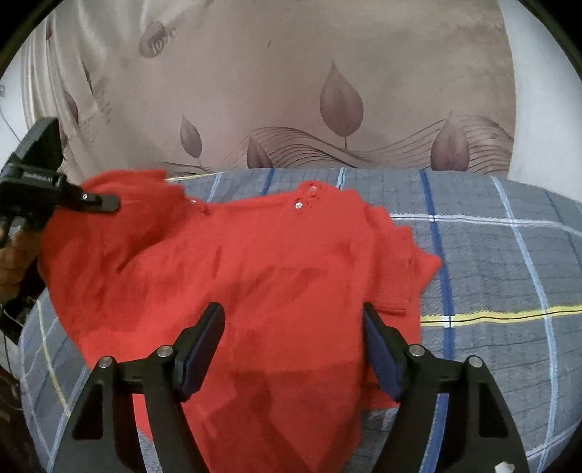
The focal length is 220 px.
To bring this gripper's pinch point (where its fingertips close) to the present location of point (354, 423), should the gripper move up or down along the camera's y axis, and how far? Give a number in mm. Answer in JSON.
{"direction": "down", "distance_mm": 50}

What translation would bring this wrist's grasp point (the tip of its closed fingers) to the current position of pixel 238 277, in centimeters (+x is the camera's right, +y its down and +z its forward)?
(-3.6, -1.6, 1.7)

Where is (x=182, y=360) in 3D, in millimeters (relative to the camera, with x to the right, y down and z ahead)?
(-38, 40, 66)

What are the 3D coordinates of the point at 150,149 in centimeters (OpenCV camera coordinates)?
(-31.1, -21.6, 39.4)

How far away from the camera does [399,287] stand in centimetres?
12.1

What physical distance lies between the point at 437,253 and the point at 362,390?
0.130 m

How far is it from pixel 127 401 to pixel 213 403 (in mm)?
57

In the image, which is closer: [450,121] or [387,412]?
[387,412]

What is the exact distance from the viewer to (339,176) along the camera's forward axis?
0.272m

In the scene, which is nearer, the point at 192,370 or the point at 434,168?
the point at 192,370

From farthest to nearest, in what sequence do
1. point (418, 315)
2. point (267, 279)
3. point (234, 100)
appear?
point (234, 100) → point (267, 279) → point (418, 315)

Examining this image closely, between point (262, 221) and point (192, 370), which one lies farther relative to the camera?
point (262, 221)

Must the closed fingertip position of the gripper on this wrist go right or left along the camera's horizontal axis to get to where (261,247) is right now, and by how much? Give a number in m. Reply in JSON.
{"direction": "left", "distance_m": 0.022}

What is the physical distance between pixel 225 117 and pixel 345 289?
12.25 inches

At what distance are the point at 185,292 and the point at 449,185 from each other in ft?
0.924

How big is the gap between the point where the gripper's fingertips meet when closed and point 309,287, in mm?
16

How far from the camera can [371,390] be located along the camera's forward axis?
9.2 cm

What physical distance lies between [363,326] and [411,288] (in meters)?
0.044

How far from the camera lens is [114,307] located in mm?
133

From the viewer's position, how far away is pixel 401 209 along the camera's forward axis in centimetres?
20.6

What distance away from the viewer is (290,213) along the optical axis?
0.762ft

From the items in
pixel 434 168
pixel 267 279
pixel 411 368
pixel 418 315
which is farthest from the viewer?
pixel 434 168

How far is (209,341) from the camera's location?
87 mm

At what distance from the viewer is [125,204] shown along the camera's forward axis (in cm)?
16.4

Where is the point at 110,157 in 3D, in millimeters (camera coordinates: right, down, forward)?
(-497, -246, 433)

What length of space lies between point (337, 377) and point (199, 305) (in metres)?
0.096

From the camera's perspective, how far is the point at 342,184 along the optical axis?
0.258 metres
